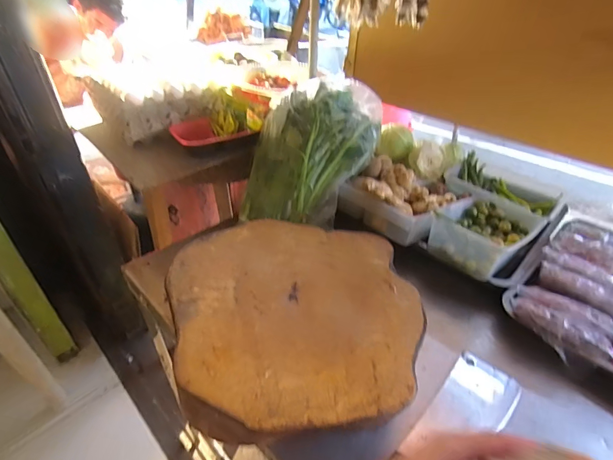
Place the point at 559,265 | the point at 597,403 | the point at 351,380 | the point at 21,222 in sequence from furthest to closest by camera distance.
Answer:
the point at 21,222
the point at 559,265
the point at 597,403
the point at 351,380

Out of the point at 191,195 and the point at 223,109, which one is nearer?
the point at 223,109

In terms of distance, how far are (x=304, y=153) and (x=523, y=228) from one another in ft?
1.652

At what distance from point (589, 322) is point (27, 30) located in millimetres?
2022

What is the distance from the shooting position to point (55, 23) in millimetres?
1545

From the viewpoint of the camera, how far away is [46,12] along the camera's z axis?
1.497 metres

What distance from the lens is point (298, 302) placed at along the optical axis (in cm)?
56.1

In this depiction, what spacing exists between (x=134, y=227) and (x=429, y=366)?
108.5 centimetres

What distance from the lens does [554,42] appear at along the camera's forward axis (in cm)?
125.9

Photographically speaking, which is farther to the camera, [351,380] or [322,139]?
[322,139]

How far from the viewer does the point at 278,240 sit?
2.243 ft

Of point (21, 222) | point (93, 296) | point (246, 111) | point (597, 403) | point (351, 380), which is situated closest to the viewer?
point (351, 380)

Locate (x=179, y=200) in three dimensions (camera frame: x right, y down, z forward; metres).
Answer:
(-0.457, -0.105, 1.304)

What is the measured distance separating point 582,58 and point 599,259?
3.050 ft

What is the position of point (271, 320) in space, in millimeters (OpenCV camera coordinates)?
(-51, 131, 530)

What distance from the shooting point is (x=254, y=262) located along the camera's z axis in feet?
2.075

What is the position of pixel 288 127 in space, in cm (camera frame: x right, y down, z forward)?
(-4.1, -22.6, 80.6)

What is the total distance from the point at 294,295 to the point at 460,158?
64.1 centimetres

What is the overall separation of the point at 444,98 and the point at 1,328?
1.723m

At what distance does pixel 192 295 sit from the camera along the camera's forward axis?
0.562 meters

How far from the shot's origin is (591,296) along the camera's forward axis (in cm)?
60.7

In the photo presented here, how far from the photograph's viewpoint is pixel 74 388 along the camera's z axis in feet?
3.912
